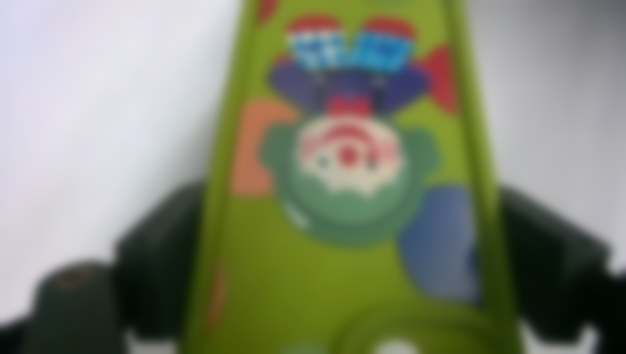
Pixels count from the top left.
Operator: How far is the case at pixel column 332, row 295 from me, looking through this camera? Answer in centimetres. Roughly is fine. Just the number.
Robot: 7
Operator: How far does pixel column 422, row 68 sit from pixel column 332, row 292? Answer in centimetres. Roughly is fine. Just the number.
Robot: 6
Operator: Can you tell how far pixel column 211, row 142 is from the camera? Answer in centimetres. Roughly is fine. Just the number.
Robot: 18
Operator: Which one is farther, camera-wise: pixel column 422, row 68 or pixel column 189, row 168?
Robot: pixel column 189, row 168
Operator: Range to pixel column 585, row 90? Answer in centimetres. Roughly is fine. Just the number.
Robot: 20
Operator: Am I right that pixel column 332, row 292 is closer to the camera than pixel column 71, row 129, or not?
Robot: Yes
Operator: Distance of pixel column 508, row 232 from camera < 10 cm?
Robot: Yes
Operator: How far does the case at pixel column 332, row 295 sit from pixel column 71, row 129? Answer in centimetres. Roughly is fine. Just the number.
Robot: 19
